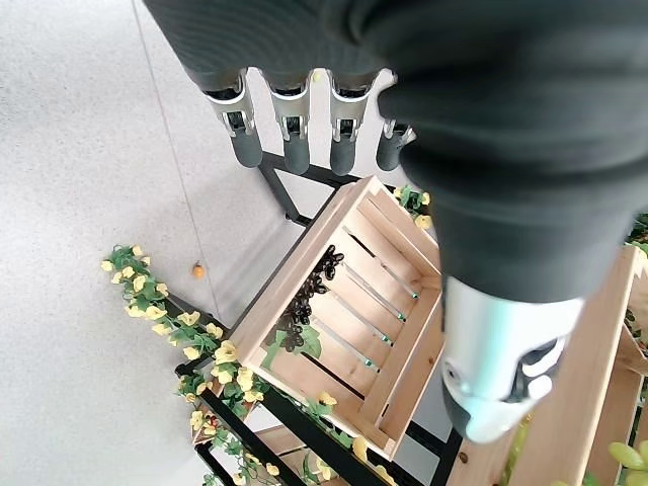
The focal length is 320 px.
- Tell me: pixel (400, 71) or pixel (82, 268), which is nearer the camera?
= pixel (400, 71)
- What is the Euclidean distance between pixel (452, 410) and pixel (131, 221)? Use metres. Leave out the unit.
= 1.172
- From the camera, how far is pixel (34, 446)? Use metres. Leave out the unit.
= 0.993
